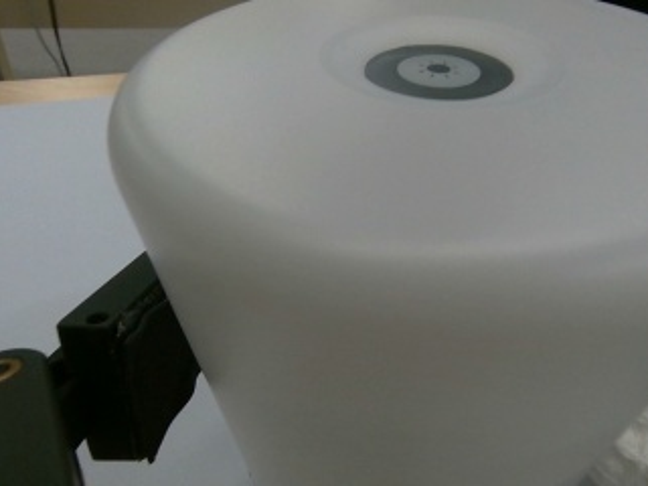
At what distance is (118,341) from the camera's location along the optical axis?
7.0 centimetres

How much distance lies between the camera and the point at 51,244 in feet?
0.76

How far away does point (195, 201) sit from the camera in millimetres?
50

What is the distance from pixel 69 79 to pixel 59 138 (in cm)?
13.5

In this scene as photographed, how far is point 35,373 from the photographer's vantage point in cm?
6.8

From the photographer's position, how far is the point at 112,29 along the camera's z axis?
1423 millimetres

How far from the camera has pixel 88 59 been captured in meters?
1.45

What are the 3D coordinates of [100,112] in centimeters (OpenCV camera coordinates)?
(-16.3, -9.6, 33.5)

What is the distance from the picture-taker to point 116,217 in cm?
25.1

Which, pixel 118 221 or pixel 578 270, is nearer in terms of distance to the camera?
pixel 578 270

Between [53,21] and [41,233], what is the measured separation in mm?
1404

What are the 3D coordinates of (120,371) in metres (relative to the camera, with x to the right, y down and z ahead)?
(-0.032, 0.020, 0.072)

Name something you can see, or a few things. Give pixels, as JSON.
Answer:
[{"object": "grey ring", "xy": [438, 71]}]

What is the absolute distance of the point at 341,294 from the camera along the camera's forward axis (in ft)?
0.14

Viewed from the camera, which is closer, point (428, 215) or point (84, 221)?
point (428, 215)

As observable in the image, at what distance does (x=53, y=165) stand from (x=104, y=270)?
0.332 feet

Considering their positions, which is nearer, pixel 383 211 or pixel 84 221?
pixel 383 211
